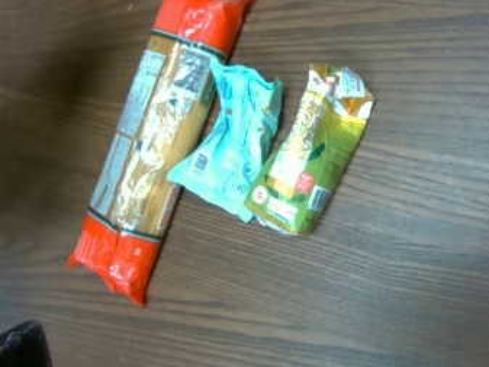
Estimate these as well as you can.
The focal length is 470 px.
Operator: Which way is the green packet at (296, 183) from the fingertips, left or right, and how far (inches)? Just the number. Use signs: + is right.
Robot: 0.6
Operator: The green packet at (296, 183) — depth (inches)? Just the number.
Robot: 14.5
